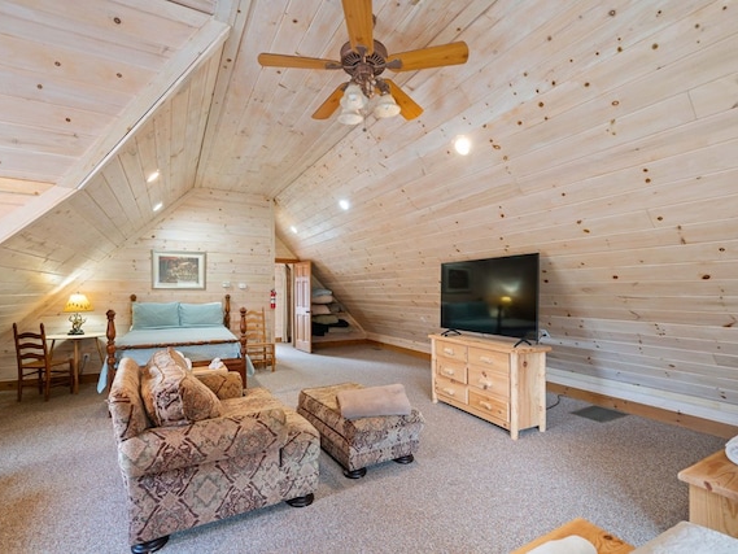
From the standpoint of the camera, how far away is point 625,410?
3.88 m

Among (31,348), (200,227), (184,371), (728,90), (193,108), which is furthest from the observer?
(200,227)

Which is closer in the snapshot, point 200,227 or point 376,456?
point 376,456

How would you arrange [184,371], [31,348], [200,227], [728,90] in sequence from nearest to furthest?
[728,90] < [184,371] < [31,348] < [200,227]

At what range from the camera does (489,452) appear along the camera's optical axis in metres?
3.11

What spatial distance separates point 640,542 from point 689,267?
69.3 inches

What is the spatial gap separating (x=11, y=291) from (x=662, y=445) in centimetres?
582

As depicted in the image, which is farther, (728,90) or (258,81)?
(258,81)

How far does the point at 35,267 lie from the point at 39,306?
7.17ft

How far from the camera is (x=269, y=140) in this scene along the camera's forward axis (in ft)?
13.2

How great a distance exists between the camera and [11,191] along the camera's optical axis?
7.69 ft

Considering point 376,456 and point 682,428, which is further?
point 682,428

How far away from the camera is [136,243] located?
604 cm

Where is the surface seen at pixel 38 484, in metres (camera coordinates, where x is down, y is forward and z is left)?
(1.41, 2.76, 2.24)

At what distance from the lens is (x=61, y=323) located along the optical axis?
222 inches

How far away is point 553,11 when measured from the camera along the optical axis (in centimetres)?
195

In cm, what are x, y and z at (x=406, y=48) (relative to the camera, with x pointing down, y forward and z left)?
(-150, 258, -25)

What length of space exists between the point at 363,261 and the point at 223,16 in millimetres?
4267

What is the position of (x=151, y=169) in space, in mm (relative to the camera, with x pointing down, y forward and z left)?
(-987, 3689, 1990)

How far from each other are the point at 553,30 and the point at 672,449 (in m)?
3.22

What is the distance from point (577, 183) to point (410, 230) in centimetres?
214

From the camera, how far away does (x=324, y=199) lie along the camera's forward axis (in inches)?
209

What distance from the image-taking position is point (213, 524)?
7.39 feet
